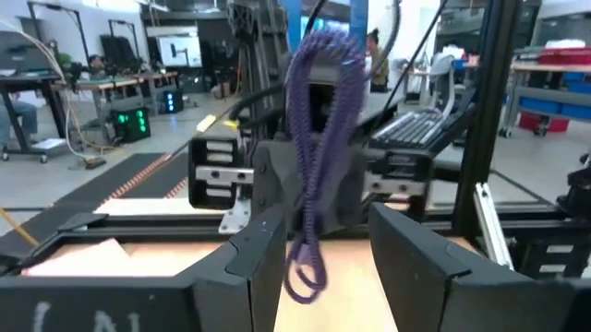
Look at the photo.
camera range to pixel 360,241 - 53.5 cm
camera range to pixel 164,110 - 563.9 cm
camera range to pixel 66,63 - 378.5 cm
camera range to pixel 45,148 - 355.7 cm
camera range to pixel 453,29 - 496.5 cm
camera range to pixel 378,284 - 43.3 cm
